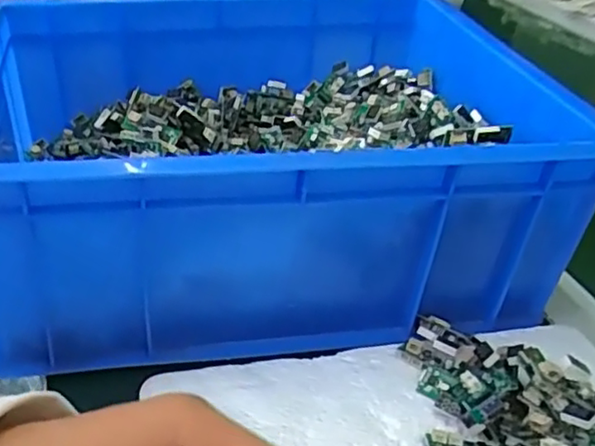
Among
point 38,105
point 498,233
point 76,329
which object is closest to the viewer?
point 76,329

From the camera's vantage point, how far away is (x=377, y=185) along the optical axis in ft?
1.002

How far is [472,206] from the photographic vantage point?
34.8 cm

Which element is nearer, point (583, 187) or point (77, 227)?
point (77, 227)

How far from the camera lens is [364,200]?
1.019 feet

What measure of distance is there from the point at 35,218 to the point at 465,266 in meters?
0.243

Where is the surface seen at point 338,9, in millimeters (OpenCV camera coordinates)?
(29, -159, 491)

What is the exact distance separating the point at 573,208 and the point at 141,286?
22.8 cm

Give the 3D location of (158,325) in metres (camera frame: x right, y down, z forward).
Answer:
(-0.075, 0.055, 0.335)

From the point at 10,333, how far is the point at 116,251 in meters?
0.072

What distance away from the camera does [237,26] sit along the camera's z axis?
486 mm

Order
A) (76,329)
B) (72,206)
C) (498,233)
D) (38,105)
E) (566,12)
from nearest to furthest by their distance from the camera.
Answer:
(72,206) → (76,329) → (498,233) → (38,105) → (566,12)

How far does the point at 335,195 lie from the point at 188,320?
0.349ft

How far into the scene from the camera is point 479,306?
402mm

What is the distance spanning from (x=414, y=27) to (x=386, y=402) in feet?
0.973

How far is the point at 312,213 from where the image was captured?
0.310 metres

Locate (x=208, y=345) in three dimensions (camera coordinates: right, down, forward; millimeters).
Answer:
(-50, 69, 352)

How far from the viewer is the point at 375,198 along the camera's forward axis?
0.311 m

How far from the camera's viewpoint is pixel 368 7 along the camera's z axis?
0.495m

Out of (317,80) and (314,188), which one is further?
(317,80)

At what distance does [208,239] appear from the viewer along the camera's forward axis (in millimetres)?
304

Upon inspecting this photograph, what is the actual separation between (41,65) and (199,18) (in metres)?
0.122

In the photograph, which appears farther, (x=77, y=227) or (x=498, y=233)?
(x=498, y=233)
